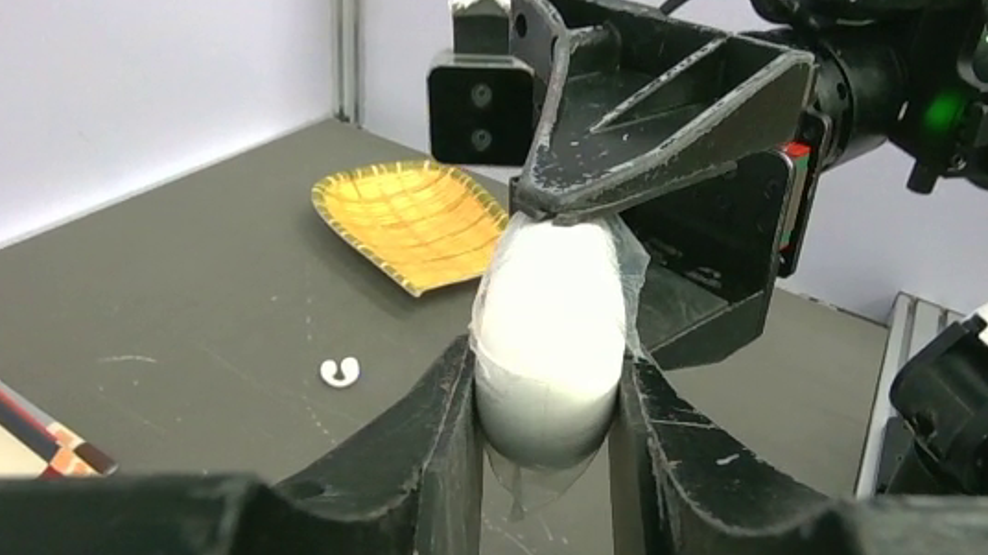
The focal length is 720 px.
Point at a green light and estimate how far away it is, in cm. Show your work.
Position in the image: (942, 113)
Edges: (930, 132), (957, 91)
Size in the image = sqrt((957 - 930)**2 + (132 - 91)**2) = 49 px
Actual size ~ 1.6 cm
Depth = focal length * actual size / size in the image = 720 * 1.6 / 49 = 23.5 cm
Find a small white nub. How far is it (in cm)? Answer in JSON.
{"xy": [332, 366], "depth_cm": 54.6}
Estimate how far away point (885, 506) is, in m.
0.033
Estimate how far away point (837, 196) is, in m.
0.739
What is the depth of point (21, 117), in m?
0.626
